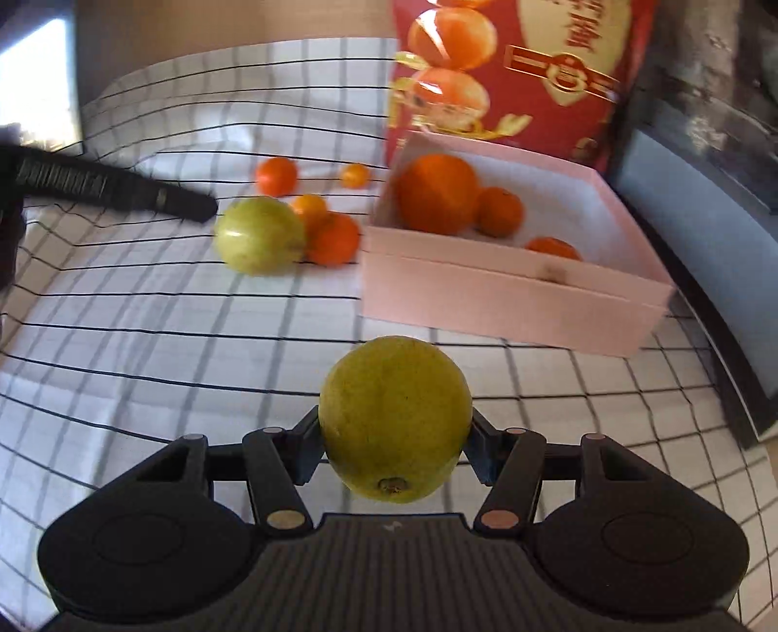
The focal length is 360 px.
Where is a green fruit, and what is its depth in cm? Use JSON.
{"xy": [395, 404], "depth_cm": 9.9}
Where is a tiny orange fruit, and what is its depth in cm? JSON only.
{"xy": [333, 244], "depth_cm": 25.5}
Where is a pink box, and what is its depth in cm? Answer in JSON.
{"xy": [471, 282], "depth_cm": 20.3}
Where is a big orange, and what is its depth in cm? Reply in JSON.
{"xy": [436, 191], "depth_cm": 26.0}
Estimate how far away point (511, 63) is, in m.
0.266
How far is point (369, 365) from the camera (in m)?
0.104
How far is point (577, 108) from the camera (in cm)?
27.9
